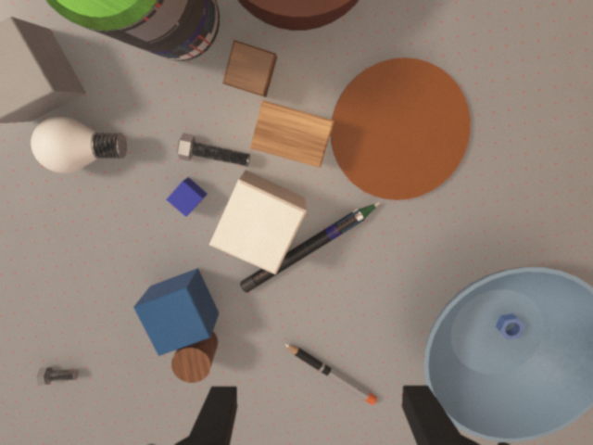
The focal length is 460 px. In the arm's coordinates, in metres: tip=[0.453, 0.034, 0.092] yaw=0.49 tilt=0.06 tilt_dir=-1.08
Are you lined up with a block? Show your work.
Block: at (259, 222)
Going straight down, the gripper lands at: (306, 253)
Gap right in the picture ≈ -0.031 m
Gap up in the picture ≈ 0.036 m
Picture right, in the arm's axes = (cos(yaw), sin(yaw)) = (cos(0.49), sin(0.49)) = (0.882, 0.471)
Picture up, in the arm's axes = (-sin(yaw), cos(yaw)) = (-0.471, 0.882)
Move = gap right × picture right + gap up × picture up = -0.031 × (0.882, 0.471) + 0.036 × (-0.471, 0.882) = (-0.044, 0.017) m
Goal = tip + move = (0.453, 0.034) + (-0.044, 0.017) = (0.409, 0.051) m
Distance to move = √((-0.044)² + 0.017²) = 0.047 m
Lined up (within 0.02 m)? 0.047 ≥ 0.02, so no
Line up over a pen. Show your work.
Pen: at (309, 246)
Going straight down, the gripper lands at: (306, 253)
Gap right in the picture ≈ 0.002 m
Gap up in the picture ≈ 0.009 m
Picture right, in the arm's axes = (cos(yaw), sin(yaw)) = (cos(0.49), sin(0.49)) = (0.882, 0.471)
Picture up, in the arm's axes = (-sin(yaw), cos(yaw)) = (-0.471, 0.882)
Move = gap right × picture right + gap up × picture up = 0.002 × (0.882, 0.471) + 0.009 × (-0.471, 0.882) = (-0.002, 0.009) m
Goal = tip + move = (0.453, 0.034) + (-0.002, 0.009) = (0.451, 0.043) m
Distance to move = √((-0.002)² + 0.009²) = 0.009 m
Lined up already (within 0.02 m)? 0.009 < 0.02, so yes
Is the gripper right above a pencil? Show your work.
Pencil: at (333, 375)
Going straight down, the gripper lands at: (306, 253)
Gap right in the picture ≈ 0.021 m
Gap up in the picture ≈ -0.095 m
Picture right, in the arm's axes = (cos(yaw), sin(yaw)) = (cos(0.49), sin(0.49)) = (0.882, 0.471)
Picture up, in the arm's axes = (-sin(yaw), cos(yaw)) = (-0.471, 0.882)
Move = gap right × picture right + gap up × picture up = 0.021 × (0.882, 0.471) + (-0.095) × (-0.471, 0.882) = (0.063, -0.074) m
Goal = tip + move = (0.453, 0.034) + (0.063, -0.074) = (0.516, -0.040) m
Distance to move = √(0.063² + (-0.074)²) = 0.097 m
Lined up (within 0.02 m)? 0.097 ≥ 0.02, so no
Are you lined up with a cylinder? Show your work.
Cylinder: at (195, 360)
Going straight down, the gripper lands at: (306, 253)
Gap right in the picture ≈ -0.077 m
Gap up in the picture ≈ -0.066 m
Picture right, in the arm's axes = (cos(yaw), sin(yaw)) = (cos(0.49), sin(0.49)) = (0.882, 0.471)
Picture up, in the arm's axes = (-sin(yaw), cos(yaw)) = (-0.471, 0.882)
Move = gap right × picture right + gap up × picture up = -0.077 × (0.882, 0.471) + (-0.066) × (-0.471, 0.882) = (-0.037, -0.094) m
Goal = tip + move = (0.453, 0.034) + (-0.037, -0.094) = (0.416, -0.060) m
Distance to move = √((-0.037)² + (-0.094)²) = 0.101 m
Lined up (within 0.02 m)? 0.101 ≥ 0.02, so no
